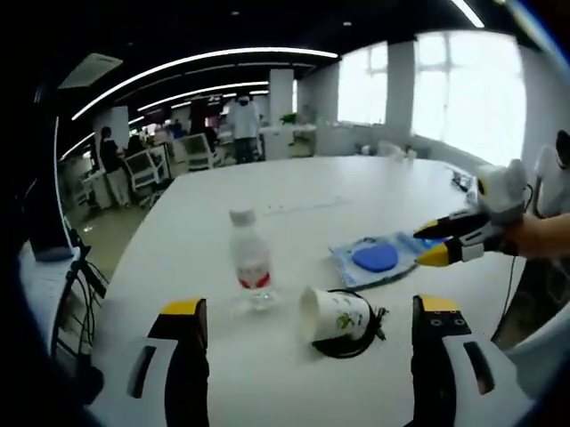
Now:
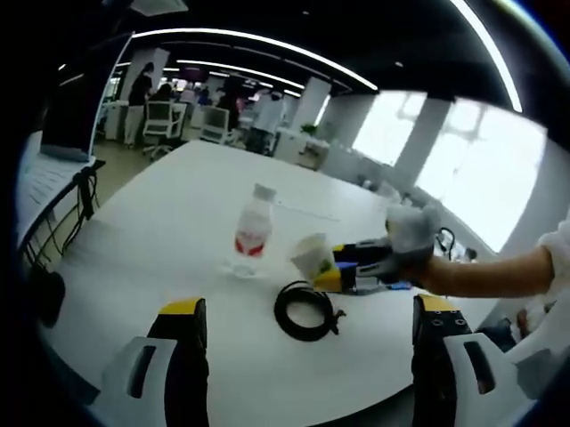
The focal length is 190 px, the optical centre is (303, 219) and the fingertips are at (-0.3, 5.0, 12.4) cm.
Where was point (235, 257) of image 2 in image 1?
[246, 292]
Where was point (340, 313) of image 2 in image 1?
[382, 312]
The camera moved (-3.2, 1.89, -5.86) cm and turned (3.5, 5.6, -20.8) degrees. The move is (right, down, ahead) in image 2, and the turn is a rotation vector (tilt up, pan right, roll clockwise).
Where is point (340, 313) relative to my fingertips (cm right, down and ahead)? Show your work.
Same point in image 1: (382, 312)
Lens distortion: too large to triangulate
Depth by eye ≈ 31.1 cm
Right of the camera ≈ 6.7 cm
Down from the camera ≈ 17.2 cm
From the fingertips = (right, down, depth) − fingertips = (6.7, 17.2, 31.1) − (-0.3, 5.0, 12.4) = (7.0, 12.2, 18.7) cm
Would closing now pinch that exact spot? no
